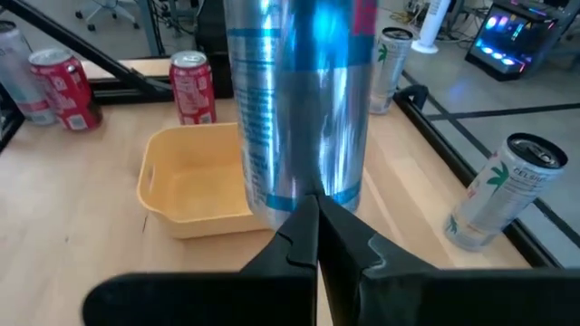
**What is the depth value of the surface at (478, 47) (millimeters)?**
approximately 2950 millimeters

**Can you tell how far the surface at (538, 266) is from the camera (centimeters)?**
approximately 36.5 centimeters

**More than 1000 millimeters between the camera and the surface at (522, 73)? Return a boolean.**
true

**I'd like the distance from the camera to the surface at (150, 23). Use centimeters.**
approximately 192.4 centimeters

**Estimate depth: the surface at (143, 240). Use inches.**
approximately 14.3 inches

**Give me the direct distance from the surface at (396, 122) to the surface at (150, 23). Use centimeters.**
approximately 193.5 centimeters

